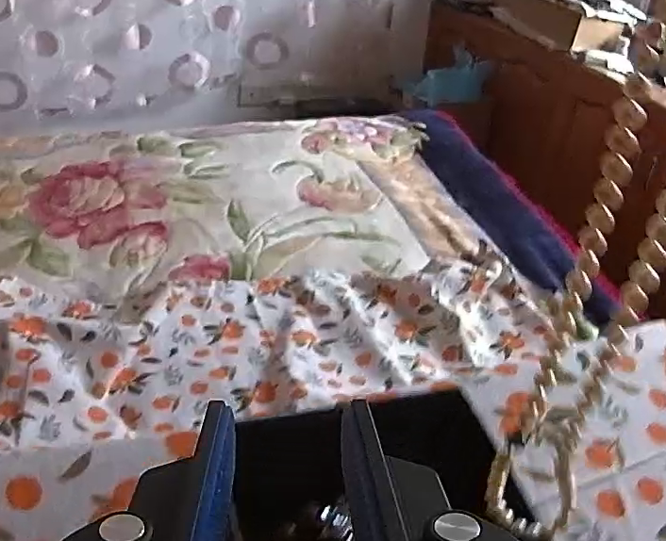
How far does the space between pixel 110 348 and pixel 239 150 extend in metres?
0.662

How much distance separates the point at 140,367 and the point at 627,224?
52.89 inches

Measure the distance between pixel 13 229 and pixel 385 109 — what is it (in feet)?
5.038

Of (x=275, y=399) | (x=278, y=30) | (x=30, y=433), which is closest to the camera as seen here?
(x=30, y=433)

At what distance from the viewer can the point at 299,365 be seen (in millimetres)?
703

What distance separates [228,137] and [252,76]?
868 millimetres

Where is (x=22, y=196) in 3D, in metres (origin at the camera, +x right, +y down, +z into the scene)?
(-0.593, -0.144, 0.994)

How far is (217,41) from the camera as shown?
75.18 inches

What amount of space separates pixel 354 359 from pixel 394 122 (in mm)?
888

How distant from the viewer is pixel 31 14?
1.586 metres

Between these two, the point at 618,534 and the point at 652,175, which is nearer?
the point at 618,534

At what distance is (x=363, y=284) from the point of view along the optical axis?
35.14 inches

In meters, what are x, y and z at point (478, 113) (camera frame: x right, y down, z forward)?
(0.504, -0.535, 1.899)

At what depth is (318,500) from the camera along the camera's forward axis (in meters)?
0.281

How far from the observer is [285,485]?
10.89 inches

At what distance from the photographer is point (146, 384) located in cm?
67.2

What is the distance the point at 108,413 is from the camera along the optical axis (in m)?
0.584

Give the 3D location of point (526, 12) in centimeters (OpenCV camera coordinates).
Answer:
(65.5, -85.0, 171.8)

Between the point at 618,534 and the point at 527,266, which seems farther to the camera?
the point at 527,266

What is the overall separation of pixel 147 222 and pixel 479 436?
32.39 inches

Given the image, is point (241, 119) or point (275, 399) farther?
point (241, 119)

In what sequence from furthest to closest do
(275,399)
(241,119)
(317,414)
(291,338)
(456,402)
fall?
(241,119), (291,338), (275,399), (456,402), (317,414)

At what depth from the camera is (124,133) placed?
1251 mm
